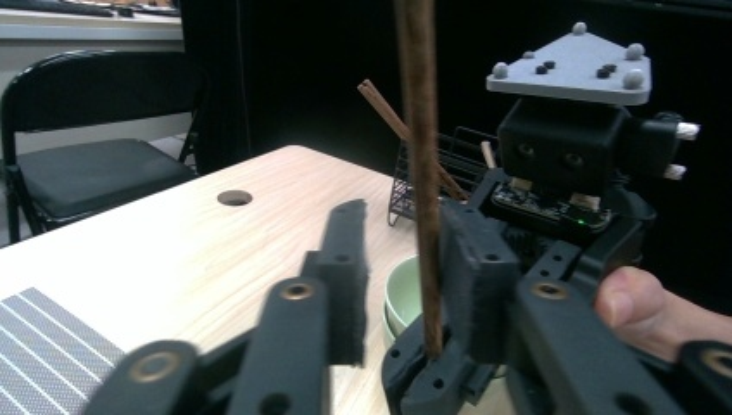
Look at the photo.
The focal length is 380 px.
From where the camera is, is the chopstick located at column 418, row 130 the more distant one compared to the point at column 375, row 253?
Answer: no
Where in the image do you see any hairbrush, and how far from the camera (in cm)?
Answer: not in this picture
For this image, determine the depth of the point at column 126, row 135. No need to be exact.
Answer: ~143 centimeters
